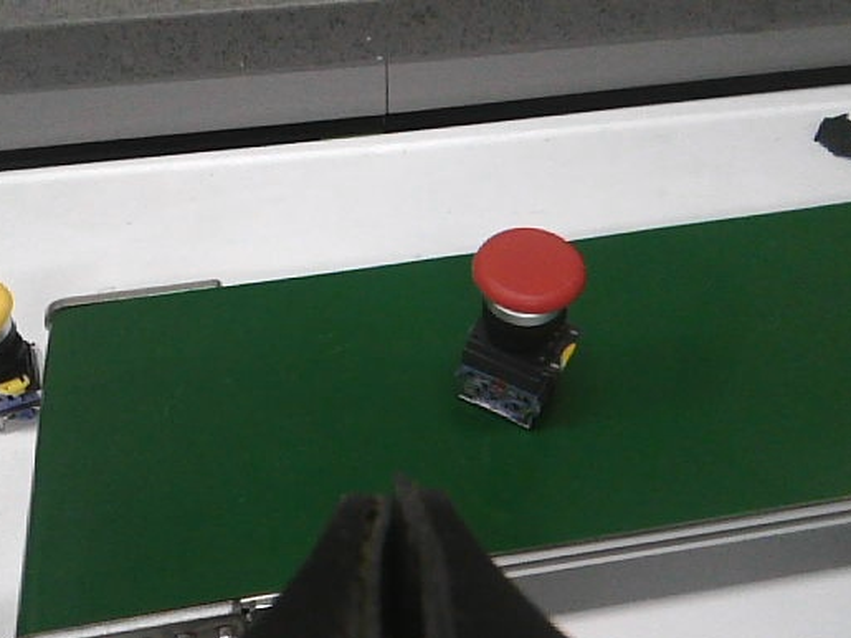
### Distance of the red button at (529,271) from the lens? Use millimetres. Format: JSON
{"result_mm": 276}

### Estimate the red button at (529,271)'s real width, not how big it looks in the image. Use millimetres. Format: JSON
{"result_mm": 38}

### So how far is the red button at (529,271) from the green conveyor belt at (739,379)? Use millimetres. Format: JSON
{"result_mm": 122}

